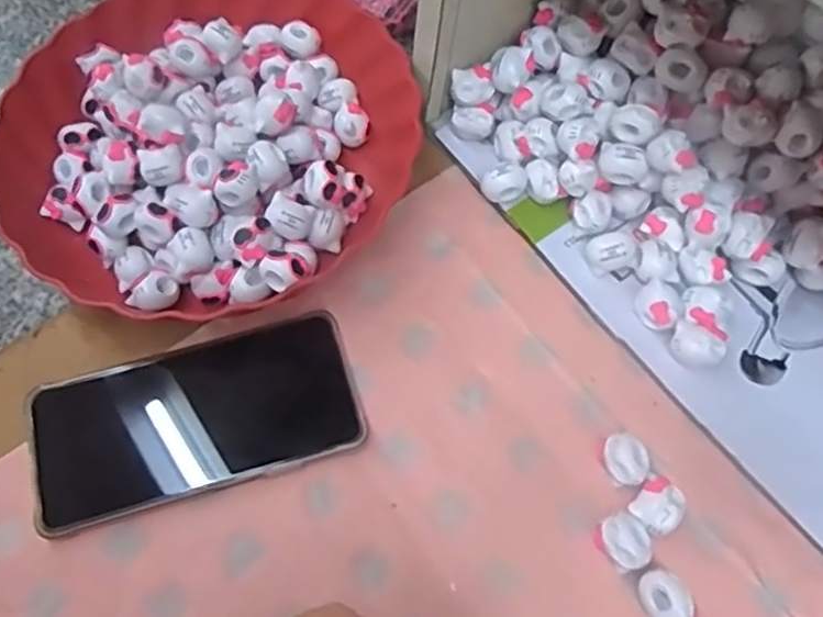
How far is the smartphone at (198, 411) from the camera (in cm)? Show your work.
Edges: (33, 468), (349, 371)
Real size across the line of sight ~ 16.9 cm
Apparent size = sqrt((349 - 33)**2 + (468 - 371)**2) = 331 px
Focal length ~ 720 px
Distance from the camera = focal length * real size / apparent size = 720 * 16.9 / 331 = 36.8 cm
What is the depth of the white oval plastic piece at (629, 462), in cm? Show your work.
Edges: (626, 431), (626, 485)
Real size across the line of sight ~ 2.7 cm
Apparent size = 485 - 431 = 54 px
Distance from the camera = focal length * real size / apparent size = 720 * 2.7 / 54 = 36.0 cm
